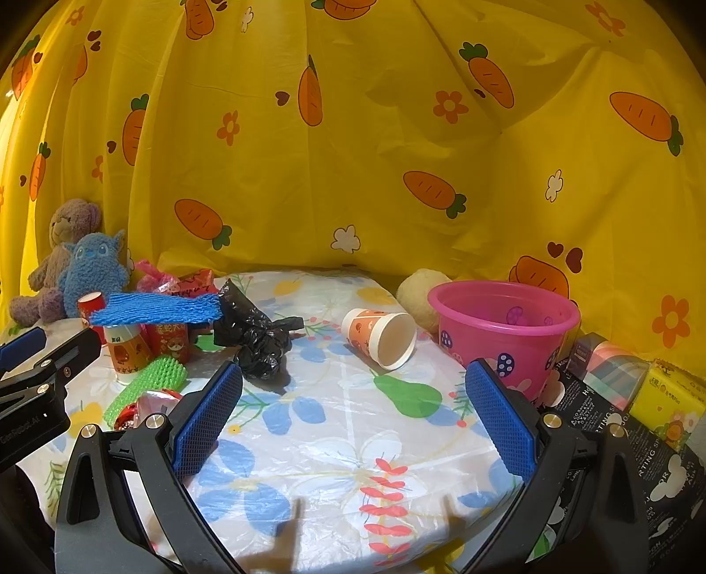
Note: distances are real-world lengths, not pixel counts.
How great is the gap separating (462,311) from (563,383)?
0.808 ft

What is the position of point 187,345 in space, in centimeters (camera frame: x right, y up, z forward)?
(-22.0, -7.5, 31.4)

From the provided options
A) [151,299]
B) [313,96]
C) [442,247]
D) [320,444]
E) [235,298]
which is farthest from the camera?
[442,247]

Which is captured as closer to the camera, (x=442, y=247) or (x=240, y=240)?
(x=240, y=240)

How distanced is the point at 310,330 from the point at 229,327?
0.125 m

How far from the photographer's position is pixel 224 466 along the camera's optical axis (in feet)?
0.587

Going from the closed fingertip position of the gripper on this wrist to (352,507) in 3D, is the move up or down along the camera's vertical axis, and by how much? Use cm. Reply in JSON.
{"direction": "down", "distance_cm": 12.6}

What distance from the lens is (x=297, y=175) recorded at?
48.7 centimetres

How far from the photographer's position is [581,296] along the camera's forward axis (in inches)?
15.69

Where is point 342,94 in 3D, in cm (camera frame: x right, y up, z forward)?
(-1.9, 44.4, 50.9)

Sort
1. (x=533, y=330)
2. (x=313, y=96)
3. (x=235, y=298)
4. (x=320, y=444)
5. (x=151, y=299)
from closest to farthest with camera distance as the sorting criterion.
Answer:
(x=320, y=444) < (x=533, y=330) < (x=151, y=299) < (x=235, y=298) < (x=313, y=96)

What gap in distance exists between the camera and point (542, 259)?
465 millimetres

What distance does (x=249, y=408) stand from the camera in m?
0.253

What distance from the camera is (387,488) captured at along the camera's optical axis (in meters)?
0.172

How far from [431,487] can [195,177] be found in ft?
2.297

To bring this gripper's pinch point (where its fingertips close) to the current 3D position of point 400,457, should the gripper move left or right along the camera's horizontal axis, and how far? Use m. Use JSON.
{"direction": "right", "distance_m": 0.042}

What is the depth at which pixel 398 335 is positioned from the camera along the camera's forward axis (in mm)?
329

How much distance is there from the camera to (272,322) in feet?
1.207

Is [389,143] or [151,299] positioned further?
[389,143]

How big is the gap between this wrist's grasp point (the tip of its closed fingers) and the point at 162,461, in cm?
9.7

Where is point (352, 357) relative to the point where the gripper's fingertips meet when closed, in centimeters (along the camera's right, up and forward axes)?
(0.1, -5.4, 22.2)

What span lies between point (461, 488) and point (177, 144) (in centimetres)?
76.7

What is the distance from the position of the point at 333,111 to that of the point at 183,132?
14.01 inches

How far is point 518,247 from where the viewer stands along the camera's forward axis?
54.0cm

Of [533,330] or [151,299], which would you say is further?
[151,299]

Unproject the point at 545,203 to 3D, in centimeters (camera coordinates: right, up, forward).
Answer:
(40.7, 17.8, 44.4)

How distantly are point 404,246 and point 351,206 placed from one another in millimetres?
170
